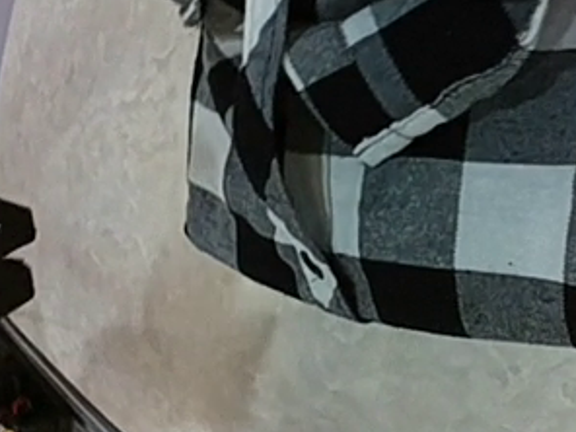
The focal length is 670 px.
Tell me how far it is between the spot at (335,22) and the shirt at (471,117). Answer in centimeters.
5.8 cm
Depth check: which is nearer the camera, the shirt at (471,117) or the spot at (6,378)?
the shirt at (471,117)
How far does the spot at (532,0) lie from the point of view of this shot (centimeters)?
18.1 cm
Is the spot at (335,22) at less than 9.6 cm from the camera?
no
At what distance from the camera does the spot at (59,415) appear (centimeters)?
51.2 cm
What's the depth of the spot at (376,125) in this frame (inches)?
8.7 in
